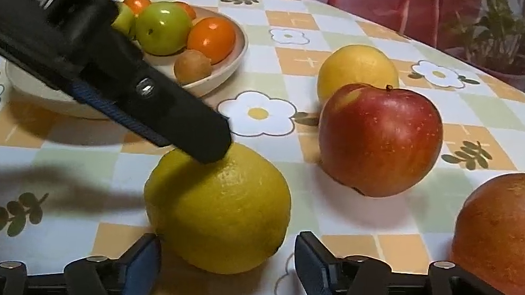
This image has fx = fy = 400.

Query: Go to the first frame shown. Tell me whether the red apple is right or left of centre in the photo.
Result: right
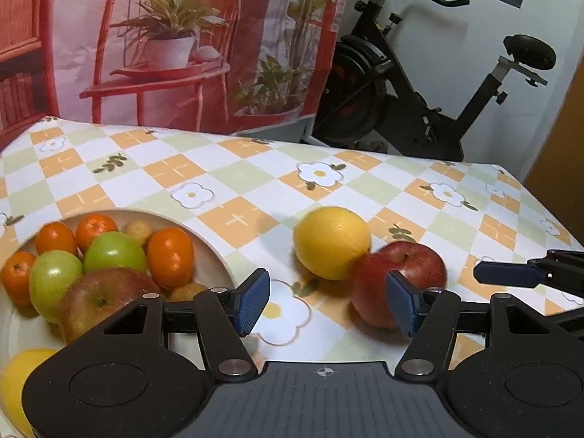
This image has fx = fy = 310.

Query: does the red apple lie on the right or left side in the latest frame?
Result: right
